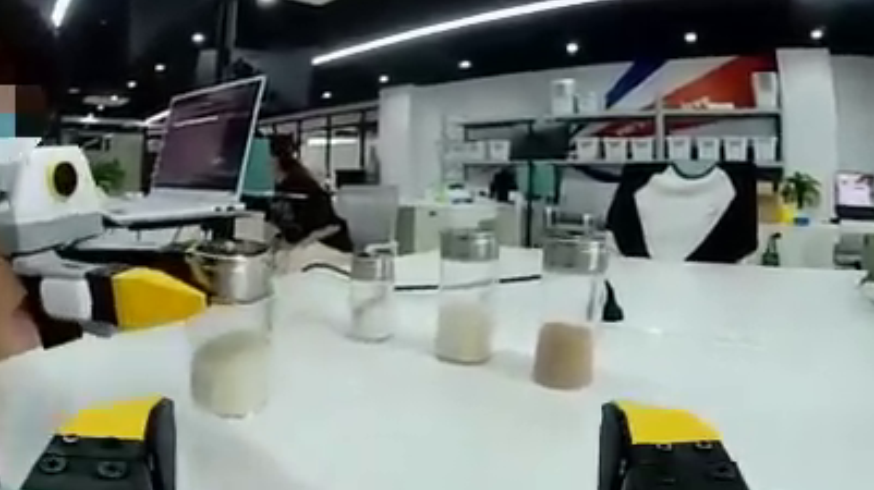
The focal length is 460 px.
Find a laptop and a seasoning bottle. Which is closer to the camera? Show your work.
Laptop: at (210, 125), depth: about 87.5 cm
Seasoning bottle: at (467, 249), depth: about 39.7 cm
Compare the depths: 39.7 < 87.5
Closer to the camera: seasoning bottle
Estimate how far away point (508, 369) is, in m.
0.386
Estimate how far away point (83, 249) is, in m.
0.241
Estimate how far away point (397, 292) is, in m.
0.692
